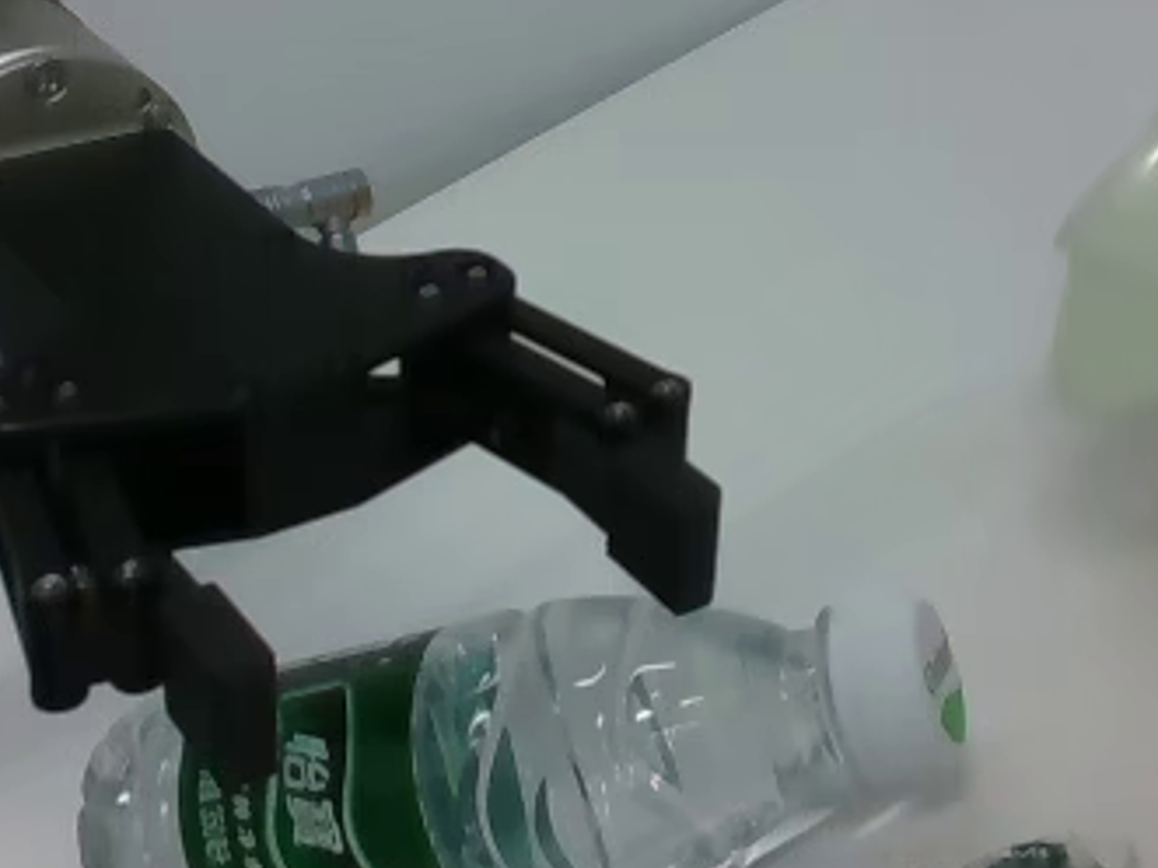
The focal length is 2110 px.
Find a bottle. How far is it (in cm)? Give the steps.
Position in the image: (572, 761)
Opposite edges: (84, 867), (957, 680)
Span in the image = sqrt((957 - 84)^2 + (867 - 680)^2) = 893 px
Physical span ≈ 17.9 cm
Depth = focal length * physical span / span in the image = 2110 * 17.9 / 893 = 42.3 cm
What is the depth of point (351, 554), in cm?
60.6
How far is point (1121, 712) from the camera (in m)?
0.408
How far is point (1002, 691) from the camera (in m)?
0.429
